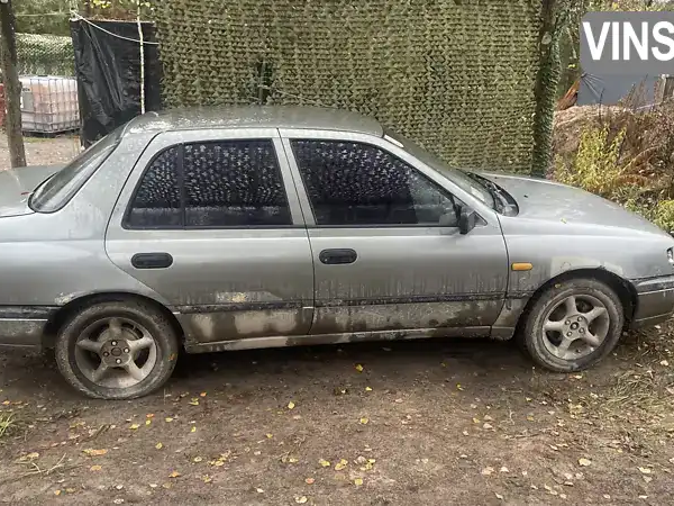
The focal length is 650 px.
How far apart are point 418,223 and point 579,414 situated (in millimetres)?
1430

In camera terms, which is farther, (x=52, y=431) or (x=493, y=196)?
(x=493, y=196)

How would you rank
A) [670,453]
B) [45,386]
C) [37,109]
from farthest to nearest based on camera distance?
[37,109], [45,386], [670,453]

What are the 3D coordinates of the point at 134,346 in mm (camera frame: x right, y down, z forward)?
(-1166, 540, 3768)

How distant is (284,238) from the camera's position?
3.67 meters

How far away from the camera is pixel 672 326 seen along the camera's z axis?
4.71m

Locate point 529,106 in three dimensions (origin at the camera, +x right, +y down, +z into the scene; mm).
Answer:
(2119, -1612, 7154)

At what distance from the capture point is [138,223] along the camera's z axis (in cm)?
359

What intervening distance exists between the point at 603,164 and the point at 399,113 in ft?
8.48

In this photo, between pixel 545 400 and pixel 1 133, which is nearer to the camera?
pixel 545 400

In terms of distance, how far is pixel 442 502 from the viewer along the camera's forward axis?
9.95 feet

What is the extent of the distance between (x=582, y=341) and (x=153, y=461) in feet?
8.76

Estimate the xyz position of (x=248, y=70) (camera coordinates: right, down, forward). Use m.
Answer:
(-0.84, -1.75, 6.26)

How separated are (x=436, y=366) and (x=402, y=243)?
0.97 m

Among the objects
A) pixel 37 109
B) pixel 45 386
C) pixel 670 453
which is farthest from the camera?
pixel 37 109

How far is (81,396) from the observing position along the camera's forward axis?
3885 millimetres

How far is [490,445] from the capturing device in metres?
3.44

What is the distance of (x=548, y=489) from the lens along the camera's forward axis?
10.2ft

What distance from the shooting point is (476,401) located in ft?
12.6

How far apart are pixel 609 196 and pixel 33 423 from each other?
19.4ft

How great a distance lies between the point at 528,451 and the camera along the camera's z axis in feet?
11.1

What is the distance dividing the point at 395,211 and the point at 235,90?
311cm

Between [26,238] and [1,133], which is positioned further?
[1,133]
